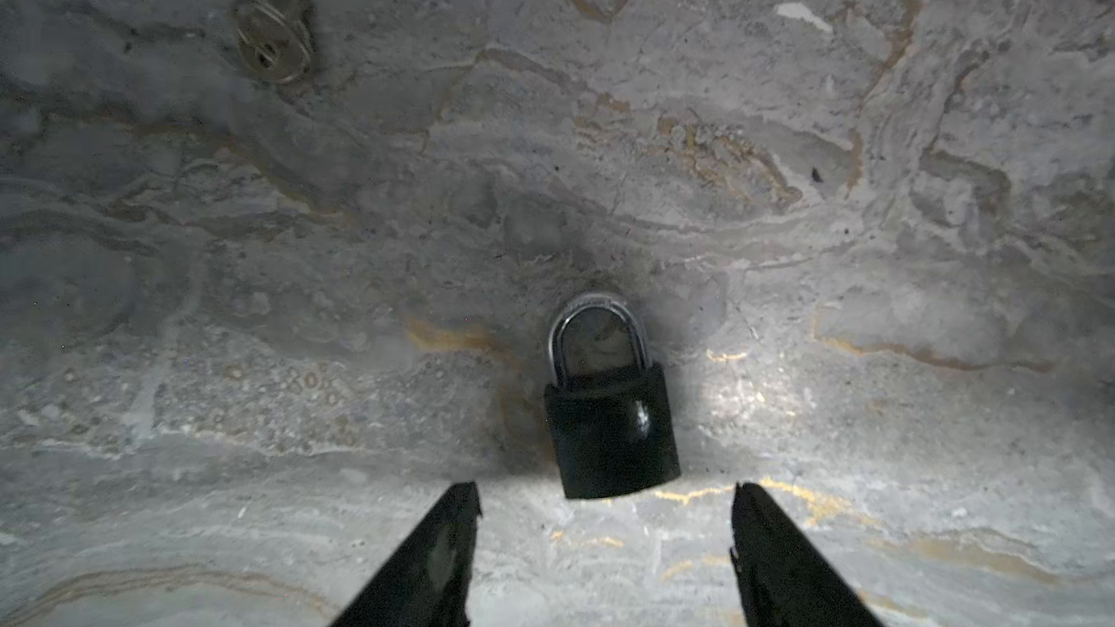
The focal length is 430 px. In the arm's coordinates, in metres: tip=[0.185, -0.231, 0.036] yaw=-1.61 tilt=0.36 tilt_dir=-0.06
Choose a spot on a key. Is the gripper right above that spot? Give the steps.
Key: at (272, 32)
Where the gripper would land: (603, 472)
Error right in the picture ~ -0.080 m
Error up in the picture ~ 0.103 m
Picture right, in the arm's axes = (cos(yaw), sin(yaw)) = (cos(-1.61), sin(-1.61)) = (-0.039, -0.999)
Picture up, in the arm's axes = (-sin(yaw), cos(yaw)) = (0.999, -0.039)
Move = error right * picture right + error up * picture up = -0.080 * (-0.039, -0.999) + 0.103 * (0.999, -0.039) = (0.106, 0.076) m
Goal = tip + move = (0.185, -0.231) + (0.106, 0.076) = (0.291, -0.155) m
Distance to move = sqrt(0.106**2 + 0.076**2) = 0.130 m
Lined up (within 0.02 m)? 0.130 >= 0.02, so no
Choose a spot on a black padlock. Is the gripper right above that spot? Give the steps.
Black padlock: at (607, 410)
Where the gripper would land: (603, 472)
Error right in the picture ~ 0.001 m
Error up in the picture ~ 0.016 m
Picture right, in the arm's axes = (cos(yaw), sin(yaw)) = (cos(-1.61), sin(-1.61)) = (-0.039, -0.999)
Picture up, in the arm's axes = (-sin(yaw), cos(yaw)) = (0.999, -0.039)
Move = error right * picture right + error up * picture up = 0.001 * (-0.039, -0.999) + 0.016 * (0.999, -0.039) = (0.016, -0.002) m
Goal = tip + move = (0.185, -0.231) + (0.016, -0.002) = (0.201, -0.233) m
Distance to move = sqrt(0.016**2 + (-0.002)**2) = 0.016 m
Lined up (within 0.02 m)? 0.016 < 0.02, so yes
